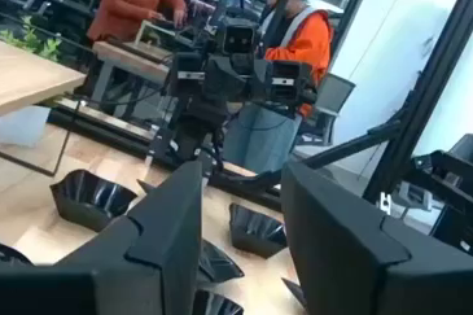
From the end effector fingertips to the glossy black pointed plate at (x=92, y=201) it is 0.442 meters.
